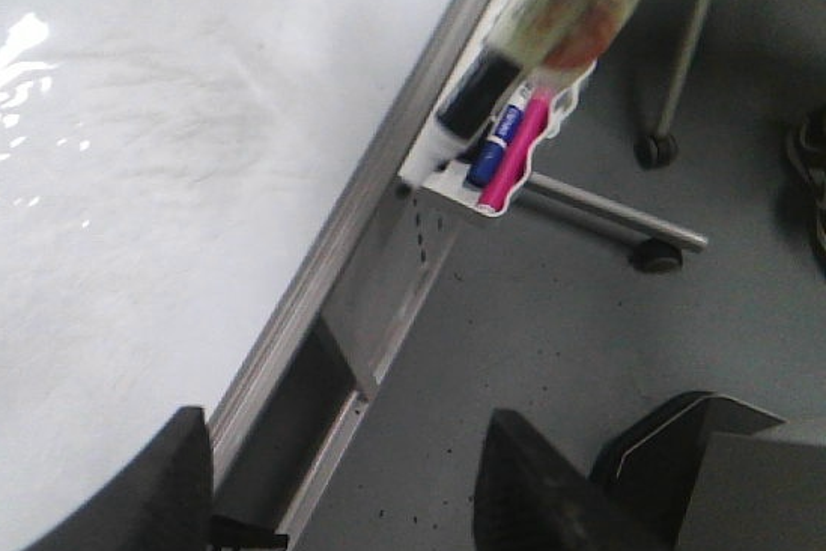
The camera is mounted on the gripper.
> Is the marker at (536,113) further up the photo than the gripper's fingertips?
Yes
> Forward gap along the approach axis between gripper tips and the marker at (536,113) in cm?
42.0 cm
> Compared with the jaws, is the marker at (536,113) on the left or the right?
Right
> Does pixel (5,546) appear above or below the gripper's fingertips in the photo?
Below
